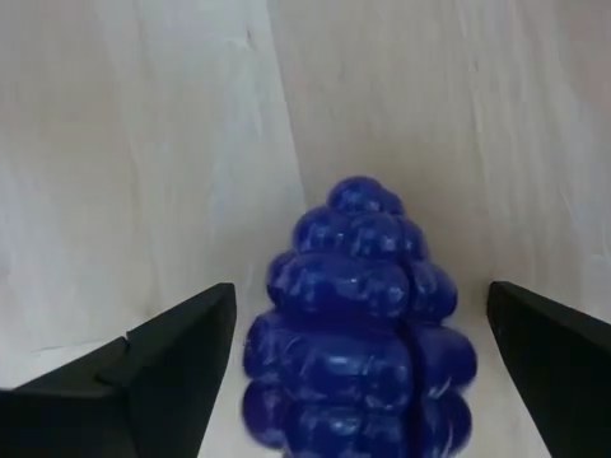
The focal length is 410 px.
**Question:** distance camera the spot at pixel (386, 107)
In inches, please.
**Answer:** 4.1 inches

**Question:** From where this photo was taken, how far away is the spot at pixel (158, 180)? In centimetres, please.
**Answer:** 11.7 centimetres

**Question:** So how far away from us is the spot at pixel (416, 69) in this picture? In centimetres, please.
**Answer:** 10.2 centimetres

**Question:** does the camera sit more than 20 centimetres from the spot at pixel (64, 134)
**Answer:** nope

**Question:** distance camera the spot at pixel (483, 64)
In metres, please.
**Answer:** 0.099 metres

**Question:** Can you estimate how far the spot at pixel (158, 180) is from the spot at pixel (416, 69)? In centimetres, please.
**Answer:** 7.5 centimetres

